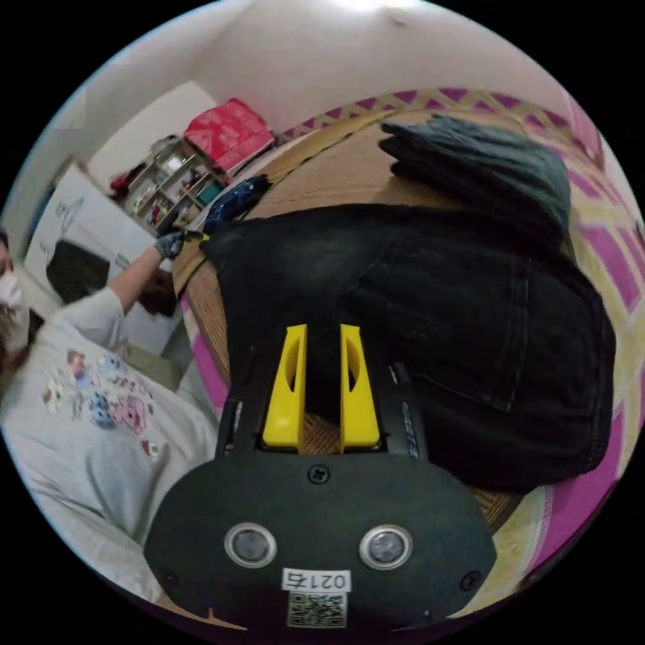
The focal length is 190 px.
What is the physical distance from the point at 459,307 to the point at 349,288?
13.8 cm

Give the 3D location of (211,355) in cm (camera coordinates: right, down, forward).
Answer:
(-25.1, 6.1, 38.1)

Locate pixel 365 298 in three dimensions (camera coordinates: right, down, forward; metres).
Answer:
(0.052, -0.036, 0.228)

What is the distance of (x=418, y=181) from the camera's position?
1.026 feet

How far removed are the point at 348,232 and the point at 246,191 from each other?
69.0 centimetres

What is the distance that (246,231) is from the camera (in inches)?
21.88

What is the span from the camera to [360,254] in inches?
10.77

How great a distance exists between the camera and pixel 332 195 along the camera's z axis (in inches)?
17.07

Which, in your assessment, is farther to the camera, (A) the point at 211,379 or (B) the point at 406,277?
(A) the point at 211,379

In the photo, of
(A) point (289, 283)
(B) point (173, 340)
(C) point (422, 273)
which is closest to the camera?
(C) point (422, 273)

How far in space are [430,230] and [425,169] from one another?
0.165m

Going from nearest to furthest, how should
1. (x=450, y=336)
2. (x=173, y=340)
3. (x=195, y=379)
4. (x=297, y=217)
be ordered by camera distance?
(x=450, y=336) → (x=297, y=217) → (x=195, y=379) → (x=173, y=340)

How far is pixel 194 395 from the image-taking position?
0.562 meters

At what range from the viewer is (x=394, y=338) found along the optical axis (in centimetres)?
18.6

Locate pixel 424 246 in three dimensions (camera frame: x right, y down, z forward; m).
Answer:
(0.139, -0.112, 0.229)

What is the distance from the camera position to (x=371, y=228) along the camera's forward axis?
0.965 ft

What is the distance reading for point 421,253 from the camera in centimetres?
22.6

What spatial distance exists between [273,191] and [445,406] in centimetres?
91.1

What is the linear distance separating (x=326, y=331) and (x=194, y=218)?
319.9 centimetres

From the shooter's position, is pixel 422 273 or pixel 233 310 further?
pixel 233 310

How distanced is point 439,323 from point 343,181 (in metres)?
0.504

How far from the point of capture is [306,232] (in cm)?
38.0
